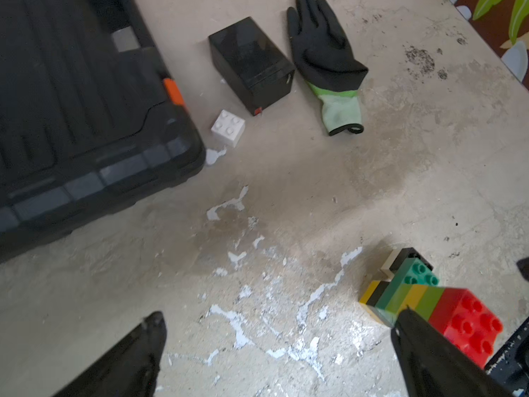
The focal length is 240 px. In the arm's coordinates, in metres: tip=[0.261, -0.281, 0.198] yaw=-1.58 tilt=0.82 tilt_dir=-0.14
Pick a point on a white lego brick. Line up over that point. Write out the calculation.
White lego brick: pixel (228, 128)
Spot straight below the gripper: (261, 296)
Error right in the picture ≈ -0.050 m
Error up in the picture ≈ 0.184 m
Picture right, in the arm's axes = (cos(yaw), sin(yaw)) = (cos(-1.58), sin(-1.58)) = (-0.009, -1.000)
Picture up, in the arm's axes = (-sin(yaw), cos(yaw)) = (1.000, -0.009)
Move = error right × picture right + error up × picture up = -0.050 × (-0.009, -1.000) + 0.184 × (1.000, -0.009) = (0.184, 0.048) m
Target = tip + move = (0.261, -0.281) + (0.184, 0.048) = (0.445, -0.233) m
Distance to move = √(0.184² + 0.048²) = 0.190 m
Lined up before the move (within 0.02 m)? 0.190 ≥ 0.02, so no
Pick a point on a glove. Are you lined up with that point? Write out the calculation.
Glove: pixel (334, 73)
Spot straight below the gripper: (261, 296)
Error right in the picture ≈ 0.097 m
Error up in the picture ≈ 0.291 m
Picture right, in the arm's axes = (cos(yaw), sin(yaw)) = (cos(-1.58), sin(-1.58)) = (-0.009, -1.000)
Picture up, in the arm's axes = (-sin(yaw), cos(yaw)) = (1.000, -0.009)
Move = error right × picture right + error up × picture up = 0.097 × (-0.009, -1.000) + 0.291 × (1.000, -0.009) = (0.290, -0.100) m
Target = tip + move = (0.261, -0.281) + (0.290, -0.100) = (0.551, -0.381) m
Distance to move = √(0.290² + (-0.100)²) = 0.307 m
Lined up (within 0.02 m)? 0.307 ≥ 0.02, so no
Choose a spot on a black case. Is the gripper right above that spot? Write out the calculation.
Black case: pixel (73, 136)
Spot straight below the gripper: (261, 296)
Error right in the picture ≈ -0.177 m
Error up in the picture ≈ 0.129 m
Picture right, in the arm's axes = (cos(yaw), sin(yaw)) = (cos(-1.58), sin(-1.58)) = (-0.009, -1.000)
Picture up, in the arm's axes = (-sin(yaw), cos(yaw)) = (1.000, -0.009)
Move = error right × picture right + error up × picture up = -0.177 × (-0.009, -1.000) + 0.129 × (1.000, -0.009) = (0.131, 0.176) m
Target = tip + move = (0.261, -0.281) + (0.131, 0.176) = (0.392, -0.105) m
Distance to move = √(0.131² + 0.176²) = 0.219 m
Lined up (within 0.02 m)? 0.219 ≥ 0.02, so no
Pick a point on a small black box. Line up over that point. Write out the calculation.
Small black box: pixel (256, 70)
Spot straight below the gripper: (261, 296)
Error right in the picture ≈ -0.018 m
Error up in the picture ≈ 0.249 m
Picture right, in the arm's axes = (cos(yaw), sin(yaw)) = (cos(-1.58), sin(-1.58)) = (-0.009, -1.000)
Picture up, in the arm's axes = (-sin(yaw), cos(yaw)) = (1.000, -0.009)
Move = error right × picture right + error up × picture up = -0.018 × (-0.009, -1.000) + 0.249 × (1.000, -0.009) = (0.249, 0.016) m
Target = tip + move = (0.261, -0.281) + (0.249, 0.016) = (0.510, -0.265) m
Distance to move = √(0.249² + 0.016²) = 0.250 m
Lined up before the move (within 0.02 m)? 0.250 ≥ 0.02, so no
